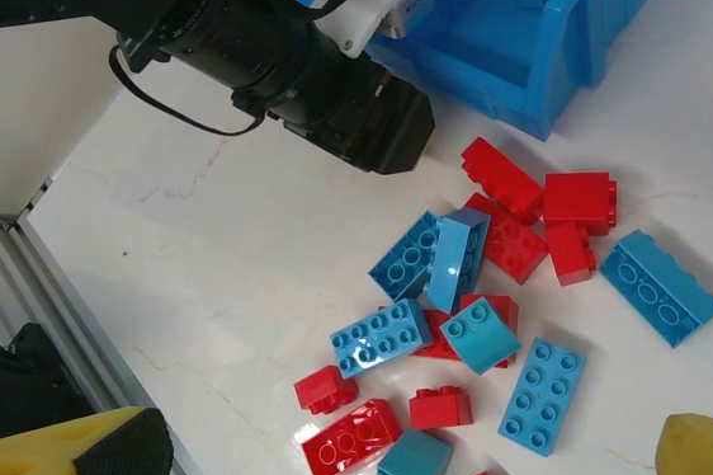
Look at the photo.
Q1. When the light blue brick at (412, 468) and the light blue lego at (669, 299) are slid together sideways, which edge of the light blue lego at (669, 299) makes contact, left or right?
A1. left

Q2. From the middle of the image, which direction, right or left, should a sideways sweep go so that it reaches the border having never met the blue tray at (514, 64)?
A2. left

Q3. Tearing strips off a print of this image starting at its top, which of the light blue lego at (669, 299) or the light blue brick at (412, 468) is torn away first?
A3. the light blue lego

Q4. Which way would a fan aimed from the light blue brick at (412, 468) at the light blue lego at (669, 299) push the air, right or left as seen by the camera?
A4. right

